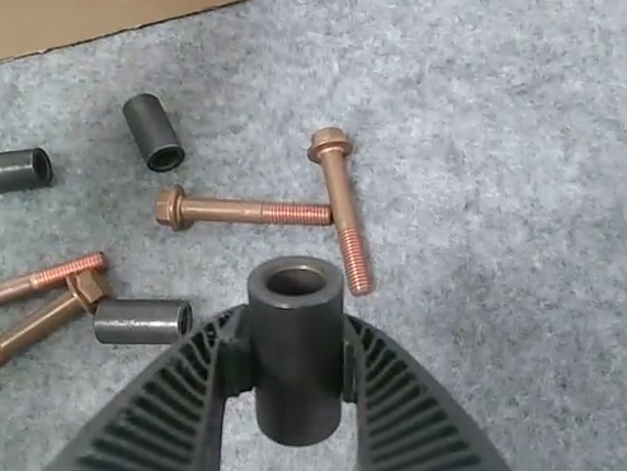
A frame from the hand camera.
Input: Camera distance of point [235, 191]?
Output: 26.3cm
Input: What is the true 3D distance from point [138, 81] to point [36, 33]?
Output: 5.7cm
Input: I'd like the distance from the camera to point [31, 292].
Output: 24.4cm
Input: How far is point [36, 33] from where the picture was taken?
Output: 29.4cm
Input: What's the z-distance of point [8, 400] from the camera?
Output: 23.5cm
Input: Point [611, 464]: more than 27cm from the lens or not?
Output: no
